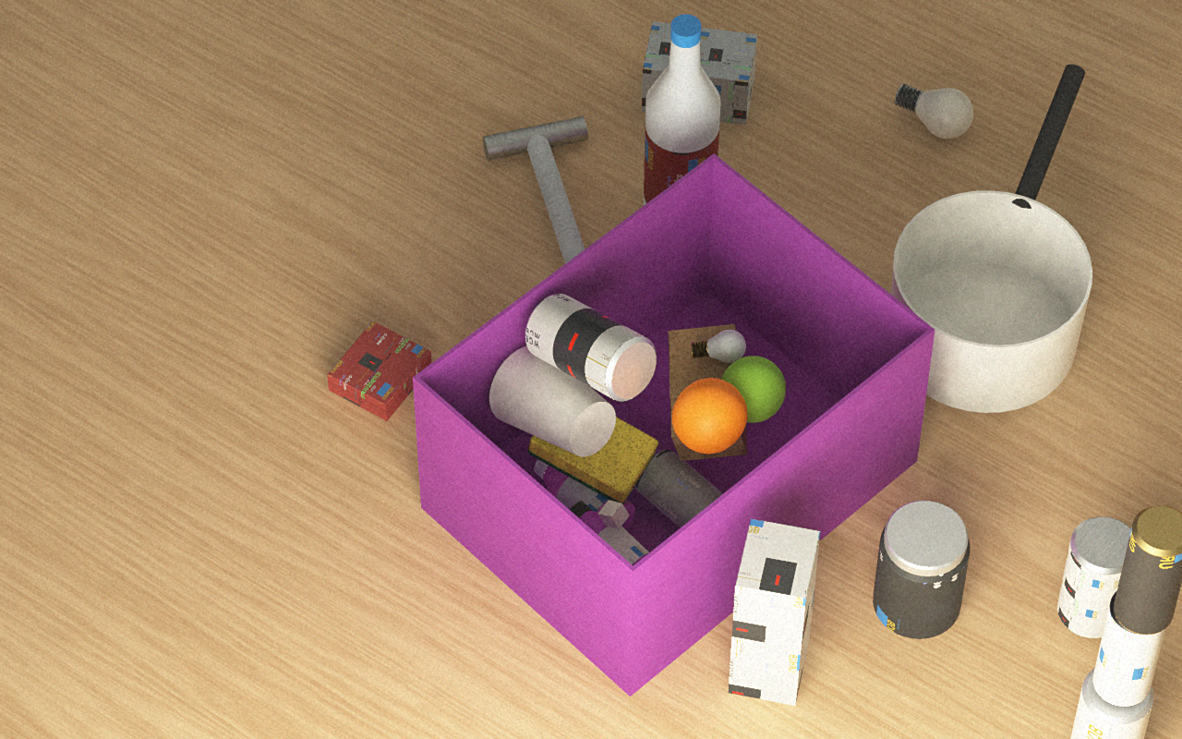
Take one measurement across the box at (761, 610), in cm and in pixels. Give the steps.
True size ≈ 7.2 cm
Endpoints: (734, 608), (811, 615)
Size in pixels = sqrt((811 - 734)^2 + (615 - 608)^2) = 77 px
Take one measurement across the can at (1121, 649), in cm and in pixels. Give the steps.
True size ≈ 5.2 cm
Endpoints: (1101, 644), (1157, 658)
Size in pixels = sqrt((1157 - 1101)^2 + (658 - 644)^2) = 58 px
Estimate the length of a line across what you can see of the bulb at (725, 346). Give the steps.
True size ≈ 5.5 cm
Endpoints: (691, 346), (745, 346)
Size in pixels = 745 - 691 = 54 px
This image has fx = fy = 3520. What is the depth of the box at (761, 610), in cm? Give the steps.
Depth = focal length * true size / size in pixels = 3520 * 7.2 / 77 = 329.1 cm
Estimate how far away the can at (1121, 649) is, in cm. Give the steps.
Depth = focal length * true size / size in pixels = 3520 * 5.2 / 58 = 315.6 cm
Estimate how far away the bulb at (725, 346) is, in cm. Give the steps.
Depth = focal length * true size / size in pixels = 3520 * 5.5 / 54 = 358.5 cm
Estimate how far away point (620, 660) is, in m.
3.335
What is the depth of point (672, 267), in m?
3.561
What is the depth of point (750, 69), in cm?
374.4
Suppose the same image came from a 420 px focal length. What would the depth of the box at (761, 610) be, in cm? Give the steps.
Depth = focal length * true size / size in pixels = 420 * 7.2 / 77 = 39.3 cm
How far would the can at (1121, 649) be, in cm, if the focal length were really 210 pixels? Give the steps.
Depth = focal length * true size / size in pixels = 210 * 5.2 / 58 = 18.8 cm
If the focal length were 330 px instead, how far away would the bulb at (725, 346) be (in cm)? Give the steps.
Depth = focal length * true size / size in pixels = 330 * 5.5 / 54 = 33.6 cm
